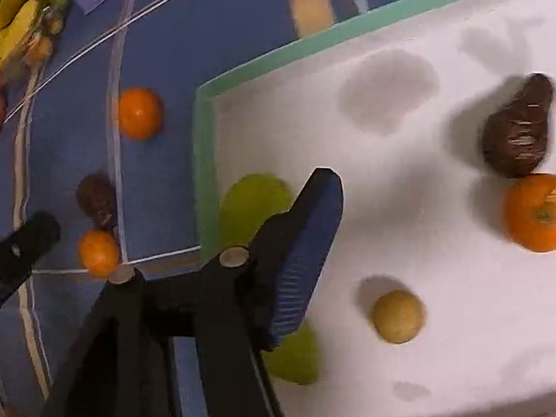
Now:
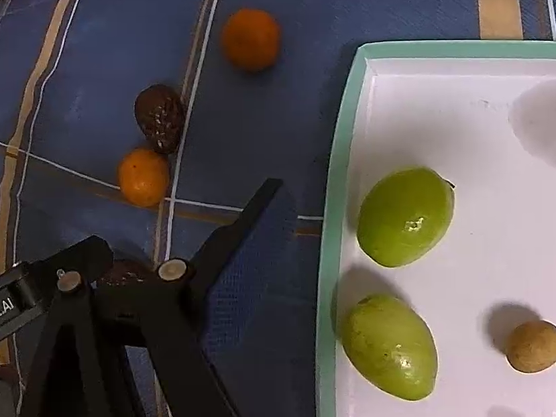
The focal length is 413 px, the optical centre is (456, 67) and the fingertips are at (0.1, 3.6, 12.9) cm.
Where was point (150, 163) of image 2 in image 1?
[99, 238]
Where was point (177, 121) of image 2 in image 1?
[109, 198]
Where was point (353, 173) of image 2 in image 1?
[221, 200]
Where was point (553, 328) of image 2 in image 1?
[410, 294]
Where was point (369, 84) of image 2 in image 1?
[219, 119]
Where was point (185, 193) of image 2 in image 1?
[132, 254]
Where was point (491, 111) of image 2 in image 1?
[319, 107]
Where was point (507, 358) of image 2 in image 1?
[378, 332]
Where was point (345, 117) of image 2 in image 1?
[200, 156]
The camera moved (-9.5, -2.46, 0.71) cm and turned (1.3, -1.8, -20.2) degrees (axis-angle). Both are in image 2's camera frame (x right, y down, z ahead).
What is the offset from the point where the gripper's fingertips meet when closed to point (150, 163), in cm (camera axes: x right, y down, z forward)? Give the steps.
Same point in image 1: (99, 238)
Lens distortion: too large to triangulate
Estimated depth ~ 18.9 cm
Right of the camera ~ -18.0 cm
Down from the camera ~ 5.7 cm
Offset = (right, down, depth) - fingertips = (-18.0, 5.7, 18.9) - (0.1, 3.6, 12.9) = (-18.1, 2.1, 6.0) cm
If I closed now, would that point be between the fingertips? no
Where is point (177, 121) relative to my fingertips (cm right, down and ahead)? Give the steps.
Same point in image 1: (109, 198)
Lens distortion: too large to triangulate
Estimated depth ~ 21.2 cm
Right of the camera ~ -17.3 cm
Down from the camera ~ 3.4 cm
Offset = (right, down, depth) - fingertips = (-17.3, 3.4, 21.2) - (0.1, 3.6, 12.9) = (-17.4, -0.2, 8.3) cm
If I closed now, would that point be between the fingertips? no
